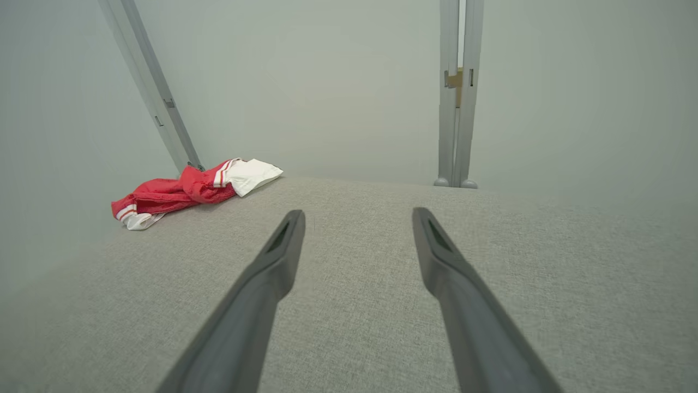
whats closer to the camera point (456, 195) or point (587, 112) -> point (456, 195)
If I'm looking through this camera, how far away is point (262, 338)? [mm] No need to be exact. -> 68
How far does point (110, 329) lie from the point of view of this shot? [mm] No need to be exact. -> 266
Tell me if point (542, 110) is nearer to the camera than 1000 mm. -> yep
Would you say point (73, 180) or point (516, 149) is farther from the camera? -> point (73, 180)
